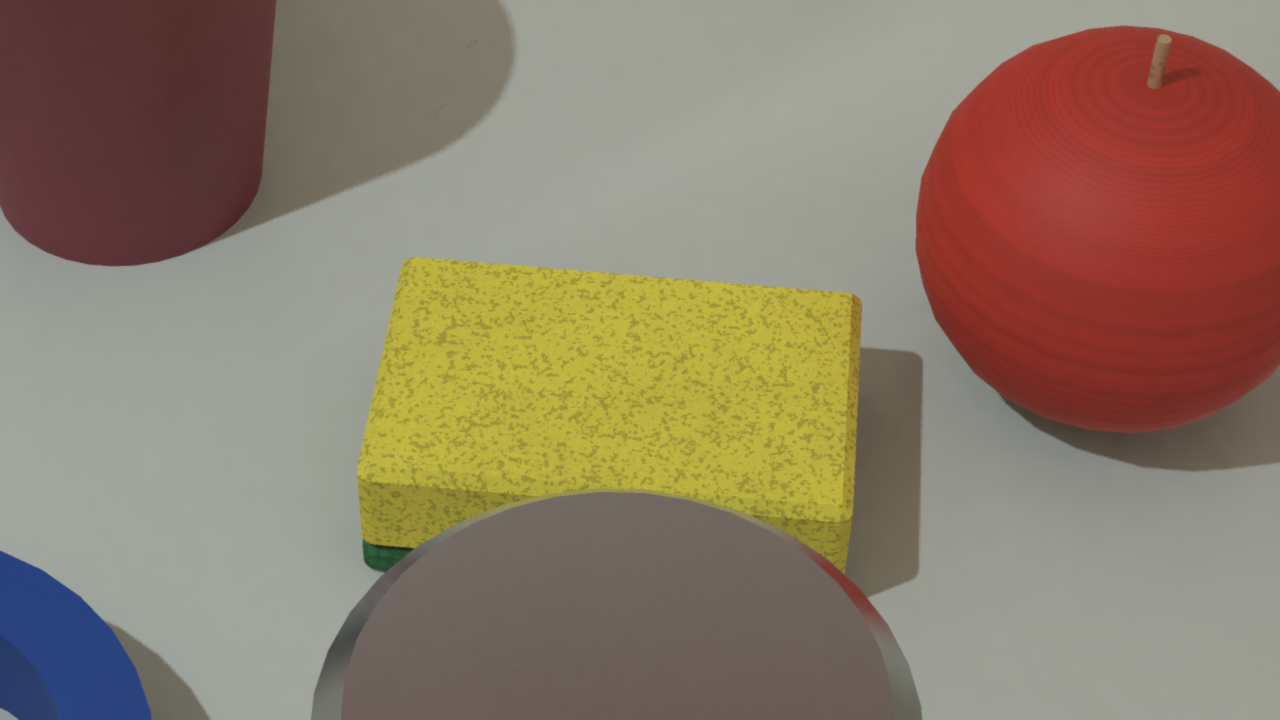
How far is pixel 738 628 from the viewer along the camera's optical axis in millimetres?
318

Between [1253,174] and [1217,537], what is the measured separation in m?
0.070

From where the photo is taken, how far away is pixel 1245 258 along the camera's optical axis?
1.462 feet

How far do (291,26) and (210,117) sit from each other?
0.080 meters

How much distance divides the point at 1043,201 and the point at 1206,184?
2.8 cm

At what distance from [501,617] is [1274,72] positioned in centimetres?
30.8

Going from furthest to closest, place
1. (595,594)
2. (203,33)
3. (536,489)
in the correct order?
(203,33), (536,489), (595,594)

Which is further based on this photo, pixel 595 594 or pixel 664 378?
pixel 664 378

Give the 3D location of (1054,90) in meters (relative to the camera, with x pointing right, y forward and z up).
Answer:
(0.073, 0.456, 0.047)

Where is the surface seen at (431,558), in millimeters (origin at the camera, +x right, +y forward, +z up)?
(-26, 324, -25)

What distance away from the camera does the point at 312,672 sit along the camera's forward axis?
17.63 inches

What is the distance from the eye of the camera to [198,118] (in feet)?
1.606

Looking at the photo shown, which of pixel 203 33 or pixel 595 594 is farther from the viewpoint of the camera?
pixel 203 33

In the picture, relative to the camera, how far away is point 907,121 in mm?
552

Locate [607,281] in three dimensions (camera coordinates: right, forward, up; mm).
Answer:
(-6, 478, 14)

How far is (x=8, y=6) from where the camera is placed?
45.6 centimetres

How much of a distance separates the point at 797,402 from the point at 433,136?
0.408ft

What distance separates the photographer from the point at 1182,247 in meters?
0.442

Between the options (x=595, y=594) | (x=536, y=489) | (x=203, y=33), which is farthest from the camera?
(x=203, y=33)

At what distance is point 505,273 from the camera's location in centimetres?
47.8

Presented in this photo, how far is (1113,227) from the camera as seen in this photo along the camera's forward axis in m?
0.443

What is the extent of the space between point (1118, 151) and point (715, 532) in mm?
149
